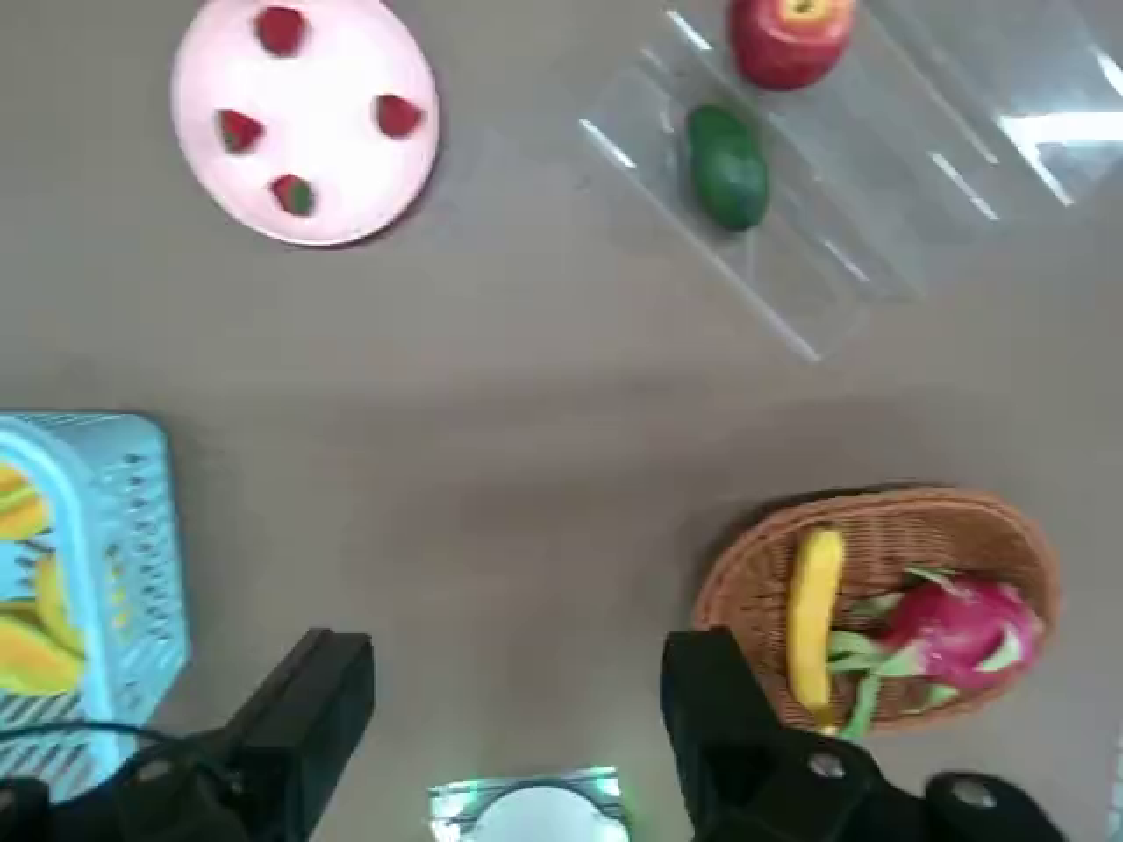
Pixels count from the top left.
(1) Is more or less of the blue plastic basket located at (99, 465) found on the photo's right half than on its left half?
1) more
2) less
Solution: 2
(2) The blue plastic basket located at (99, 465) lands on which side, right or left, if the image is flipped top-to-bottom?
1) left
2) right
Solution: 1
